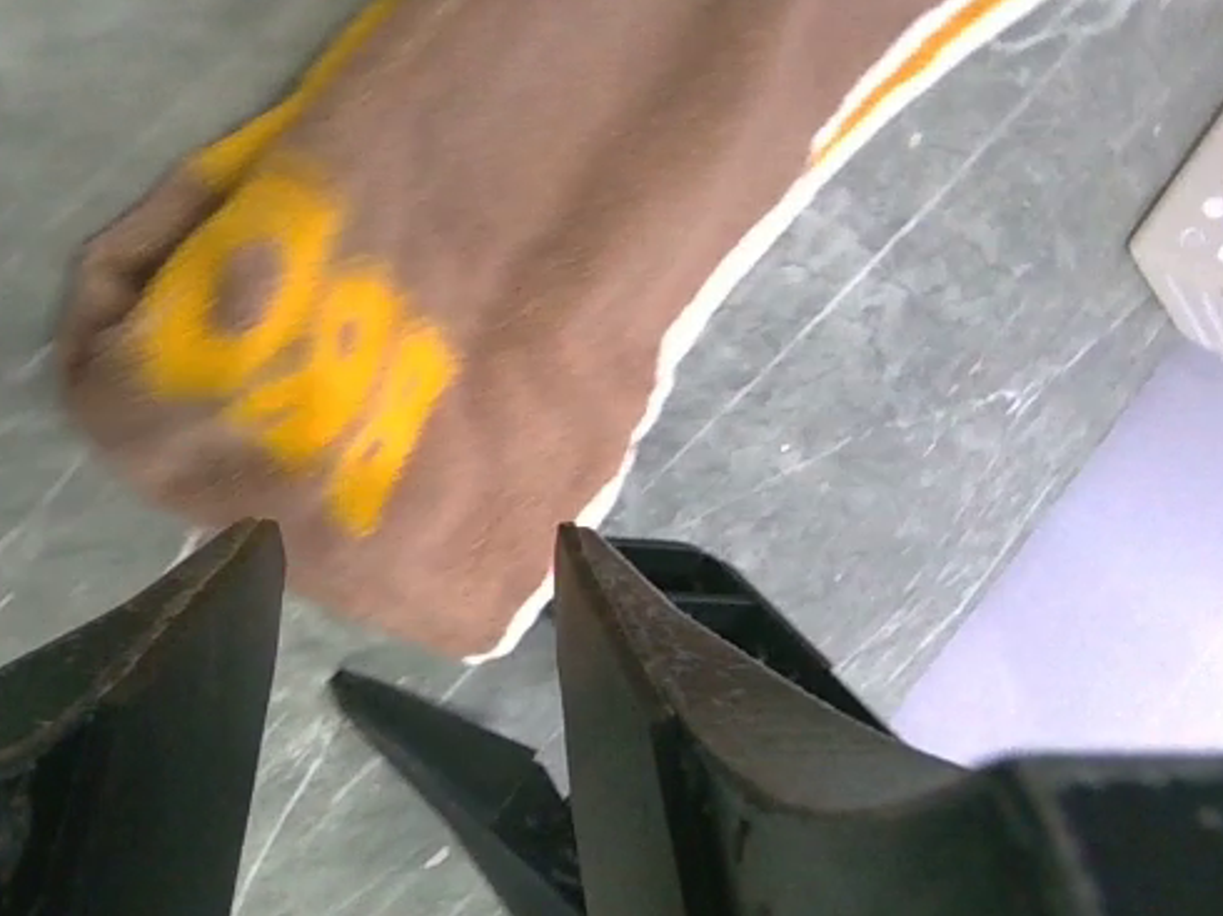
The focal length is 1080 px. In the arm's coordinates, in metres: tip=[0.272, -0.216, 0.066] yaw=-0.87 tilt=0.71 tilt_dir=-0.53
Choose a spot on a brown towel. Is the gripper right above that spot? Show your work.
Brown towel: pixel (393, 305)
Going straight down, the gripper lands at: (262, 398)
Gap right in the image ≈ 0.027 m
Gap up in the image ≈ 0.006 m
Image right, in the arm's axes = (cos(yaw), sin(yaw)) = (cos(-0.87), sin(-0.87)) = (0.645, -0.764)
Image up, in the arm's axes = (-sin(yaw), cos(yaw)) = (0.764, 0.645)
Move = gap right * image right + gap up * image up = 0.027 * (0.645, -0.764) + 0.006 * (0.764, 0.645) = (0.022, -0.017) m
New position = tip + move = (0.272, -0.216) + (0.022, -0.017) = (0.294, -0.233) m
Length of the move = sqrt(0.022^2 + (-0.017)^2) = 0.028 m
Lined up (within 0.02 m)? 0.028 >= 0.02, so no
